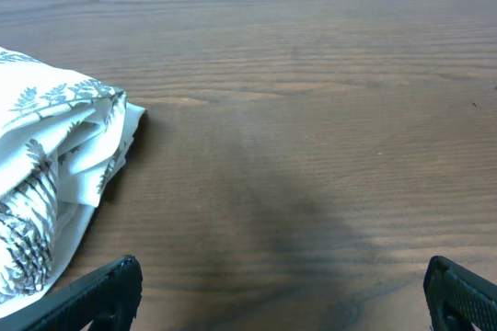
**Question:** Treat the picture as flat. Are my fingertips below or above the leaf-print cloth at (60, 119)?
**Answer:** Below.

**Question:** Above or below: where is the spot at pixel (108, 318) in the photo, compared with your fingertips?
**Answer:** Below.

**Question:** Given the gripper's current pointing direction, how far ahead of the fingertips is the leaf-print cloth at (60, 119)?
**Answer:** Approximately 0.084 metres.

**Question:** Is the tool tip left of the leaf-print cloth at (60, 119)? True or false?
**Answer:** false

